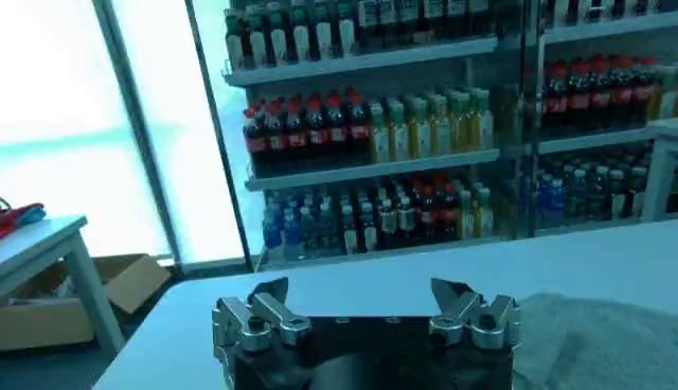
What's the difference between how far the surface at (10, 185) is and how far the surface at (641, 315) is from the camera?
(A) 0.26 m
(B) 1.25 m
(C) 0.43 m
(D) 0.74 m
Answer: B
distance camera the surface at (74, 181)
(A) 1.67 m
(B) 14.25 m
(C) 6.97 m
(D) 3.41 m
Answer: A
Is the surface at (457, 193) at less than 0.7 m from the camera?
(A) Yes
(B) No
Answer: B
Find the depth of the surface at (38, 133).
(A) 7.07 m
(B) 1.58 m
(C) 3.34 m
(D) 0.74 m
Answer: B
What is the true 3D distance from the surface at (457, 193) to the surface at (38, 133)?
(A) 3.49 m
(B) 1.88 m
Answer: B
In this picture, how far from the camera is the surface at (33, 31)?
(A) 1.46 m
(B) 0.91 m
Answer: A
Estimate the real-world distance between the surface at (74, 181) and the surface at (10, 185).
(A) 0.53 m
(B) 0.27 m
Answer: B
